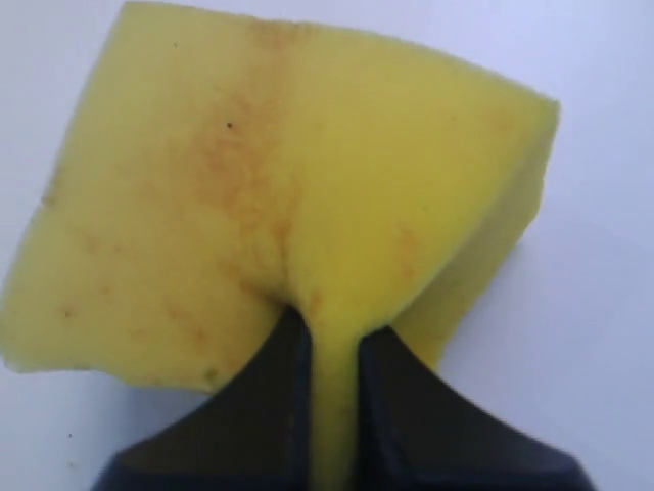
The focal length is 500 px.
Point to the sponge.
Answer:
(276, 194)

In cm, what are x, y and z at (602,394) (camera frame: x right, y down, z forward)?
(8.1, 5.0, 14.9)

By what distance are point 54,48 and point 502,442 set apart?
24.1cm

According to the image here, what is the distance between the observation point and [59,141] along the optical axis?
0.710 ft

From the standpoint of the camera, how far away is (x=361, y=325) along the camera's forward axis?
0.101 metres

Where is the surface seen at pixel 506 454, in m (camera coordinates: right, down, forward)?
(0.021, 0.027, 0.060)

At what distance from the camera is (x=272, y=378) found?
0.268ft

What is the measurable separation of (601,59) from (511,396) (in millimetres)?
112

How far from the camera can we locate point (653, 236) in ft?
0.504

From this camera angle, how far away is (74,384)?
0.630 ft

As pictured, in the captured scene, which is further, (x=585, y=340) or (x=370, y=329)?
(x=585, y=340)

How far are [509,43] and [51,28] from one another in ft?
0.647

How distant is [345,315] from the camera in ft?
0.331

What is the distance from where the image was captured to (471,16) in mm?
181

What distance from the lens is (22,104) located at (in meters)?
0.225

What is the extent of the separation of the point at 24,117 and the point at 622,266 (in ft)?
0.790

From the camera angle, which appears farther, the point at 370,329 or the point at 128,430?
the point at 128,430

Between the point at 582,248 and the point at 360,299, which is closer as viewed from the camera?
the point at 360,299
